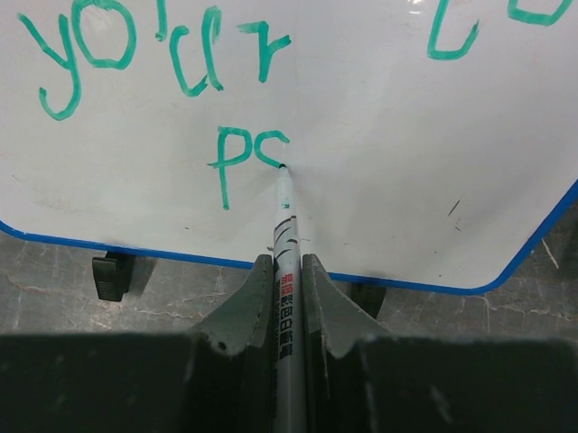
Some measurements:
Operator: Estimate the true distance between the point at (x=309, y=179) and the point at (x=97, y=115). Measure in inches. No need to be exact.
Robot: 4
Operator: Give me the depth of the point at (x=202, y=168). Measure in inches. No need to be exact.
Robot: 7
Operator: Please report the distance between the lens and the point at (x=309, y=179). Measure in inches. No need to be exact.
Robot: 7
